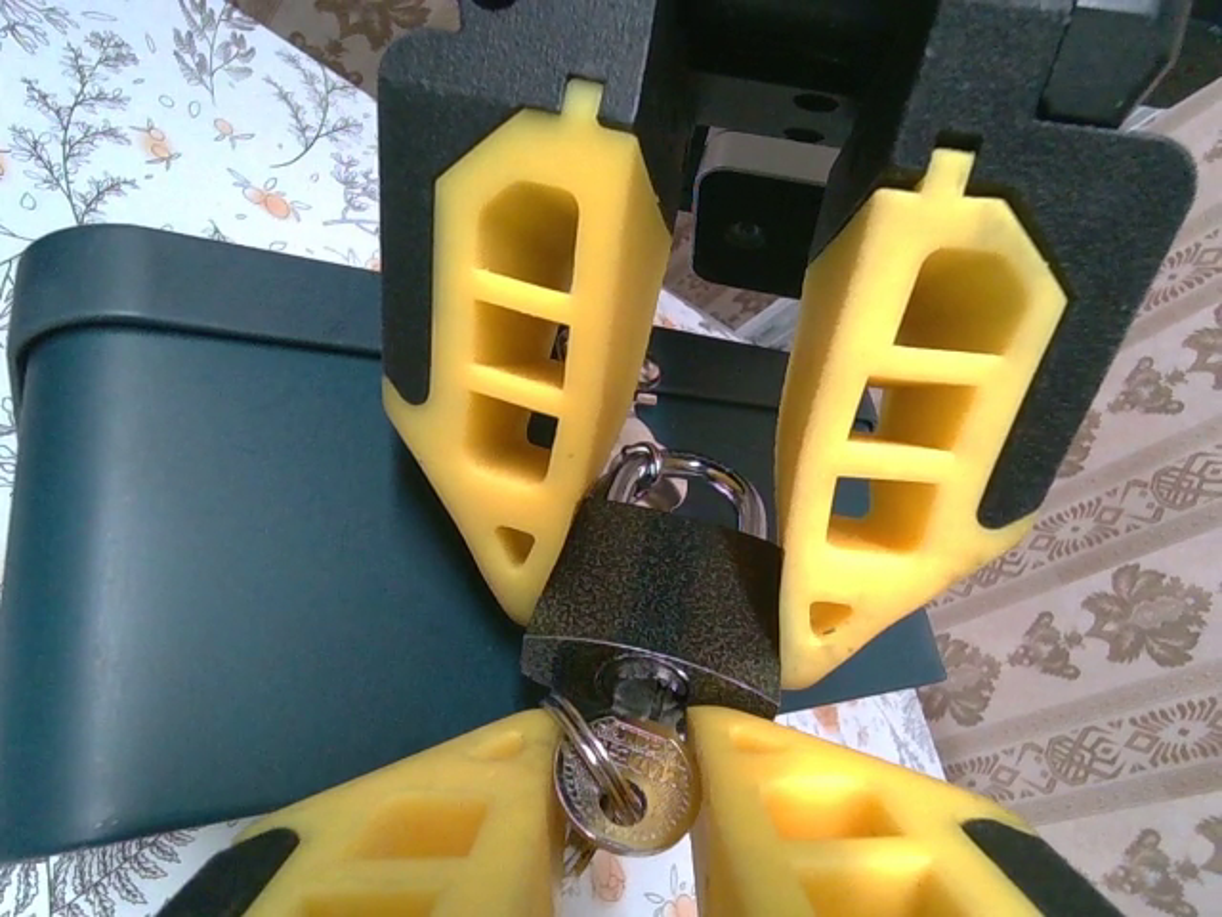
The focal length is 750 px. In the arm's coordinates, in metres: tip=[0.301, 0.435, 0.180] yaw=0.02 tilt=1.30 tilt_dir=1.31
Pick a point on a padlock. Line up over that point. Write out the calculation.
Padlock: at (655, 608)
Going straight down, the gripper lands at: (626, 742)
Gap right in the picture ≈ -0.009 m (measured in the arm's xy plane; from this camera angle, the point appears right of the landing spot)
Gap up in the picture ≈ 0.009 m
Picture right, in the arm's axes = (cos(yaw), sin(yaw)) = (cos(0.02), sin(0.02)) = (1.000, 0.020)
Picture up, in the arm's axes = (-sin(yaw), cos(yaw)) = (-0.020, 1.000)
Move = gap right · picture right + gap up · picture up = -0.009 · (1.000, 0.020) + 0.009 · (-0.020, 1.000) = (-0.009, 0.009) m
Target = tip + move = (0.301, 0.435) + (-0.009, 0.009) = (0.292, 0.444) m
Length of the move = √((-0.009)² + 0.009²) = 0.013 m
Lined up before the move (within 0.02 m)? 0.013 < 0.02, so yes
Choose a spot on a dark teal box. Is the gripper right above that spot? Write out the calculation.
Dark teal box: at (230, 574)
Going straight down, the gripper lands at: (626, 742)
Gap right in the picture ≈ -0.046 m
Gap up in the picture ≈ 0.016 m
Picture right, in the arm's axes = (cos(yaw), sin(yaw)) = (cos(0.02), sin(0.02)) = (1.000, 0.020)
Picture up, in the arm's axes = (-sin(yaw), cos(yaw)) = (-0.020, 1.000)
Move = gap right · picture right + gap up · picture up = -0.046 · (1.000, 0.020) + 0.016 · (-0.020, 1.000) = (-0.046, 0.015) m
Target = tip + move = (0.301, 0.435) + (-0.046, 0.015) = (0.255, 0.450) m
Length of the move = √((-0.046)² + 0.015²) = 0.048 m
Lined up (within 0.02 m)? 0.048 ≥ 0.02, so no
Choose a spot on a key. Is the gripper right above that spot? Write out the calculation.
Key: at (640, 780)
Going straight down, the gripper lands at: (626, 742)
Gap right in the picture ≈ -0.005 m
Gap up in the picture ≈ -0.008 m
Picture right, in the arm's axes = (cos(yaw), sin(yaw)) = (cos(0.02), sin(0.02)) = (1.000, 0.020)
Picture up, in the arm's axes = (-sin(yaw), cos(yaw)) = (-0.020, 1.000)
Move = gap right · picture right + gap up · picture up = -0.005 · (1.000, 0.020) + (-0.008) · (-0.020, 1.000) = (-0.005, -0.008) m
Target = tip + move = (0.301, 0.435) + (-0.005, -0.008) = (0.296, 0.427) m
Length of the move = √((-0.005)² + (-0.008)²) = 0.009 m
Lined up (within 0.02 m)? 0.009 < 0.02, so yes
